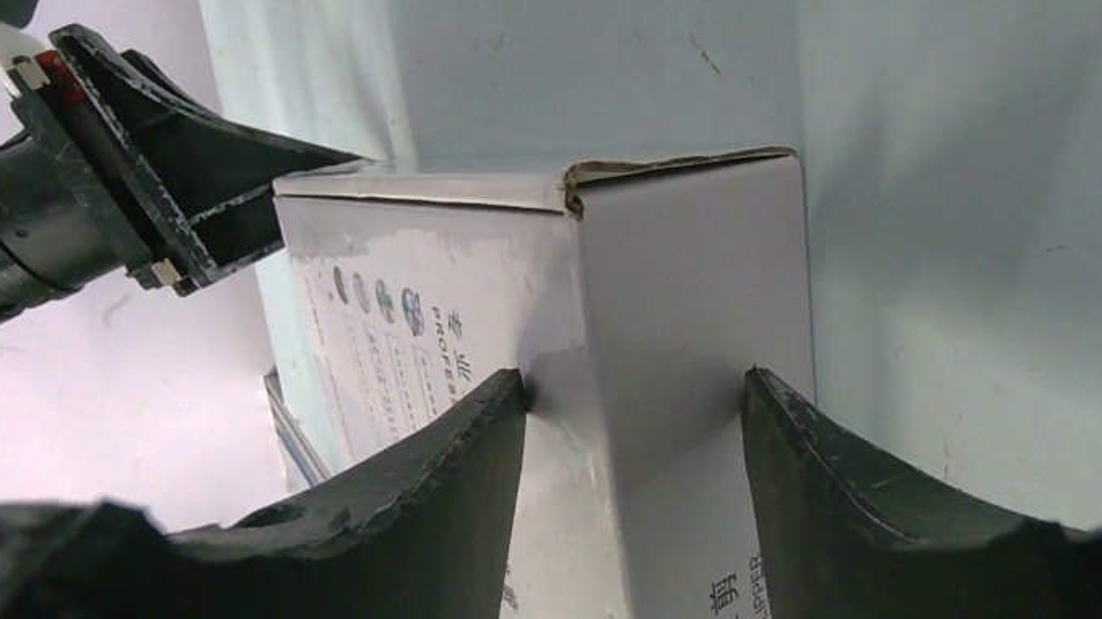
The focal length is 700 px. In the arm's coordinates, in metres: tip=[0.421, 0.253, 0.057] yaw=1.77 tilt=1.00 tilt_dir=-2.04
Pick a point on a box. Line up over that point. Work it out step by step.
Box: pixel (680, 280)
Spot straight below the gripper: (633, 380)
Offset right in the image ≈ 0.013 m
Offset up in the image ≈ 0.026 m
Image right, in the arm's axes = (cos(yaw), sin(yaw)) = (cos(1.77), sin(1.77)) = (-0.198, 0.980)
Image up, in the arm's axes = (-sin(yaw), cos(yaw)) = (-0.980, -0.198)
Move = offset right * image right + offset up * image up = 0.013 * (-0.198, 0.980) + 0.026 * (-0.980, -0.198) = (-0.028, 0.008) m
New position = tip + move = (0.421, 0.253) + (-0.028, 0.008) = (0.393, 0.261) m
Length of the move = sqrt((-0.028)^2 + 0.008^2) = 0.029 m
Already lined up (within 0.02 m)? 0.029 >= 0.02, so no
